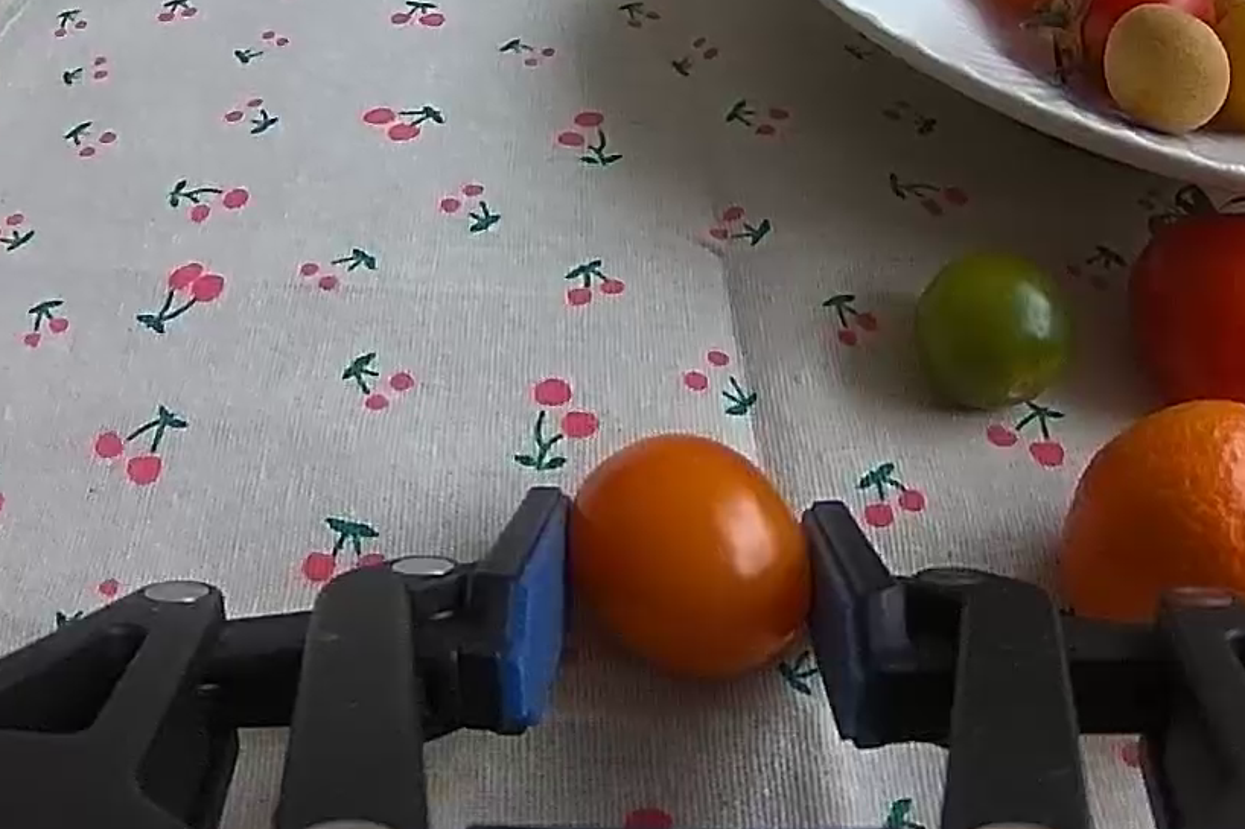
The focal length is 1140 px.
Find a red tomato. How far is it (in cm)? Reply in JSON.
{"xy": [1224, 306], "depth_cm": 18.1}
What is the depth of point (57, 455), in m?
0.17
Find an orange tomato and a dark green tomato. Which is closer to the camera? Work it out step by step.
Orange tomato: pixel (691, 554), depth ≈ 13.2 cm
Dark green tomato: pixel (991, 329), depth ≈ 18.2 cm
Compare the depths: 13.2 < 18.2
Closer to the camera: orange tomato
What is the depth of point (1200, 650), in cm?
8.4
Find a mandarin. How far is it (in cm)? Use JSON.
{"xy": [1204, 511], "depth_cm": 13.8}
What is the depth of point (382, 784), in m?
0.07
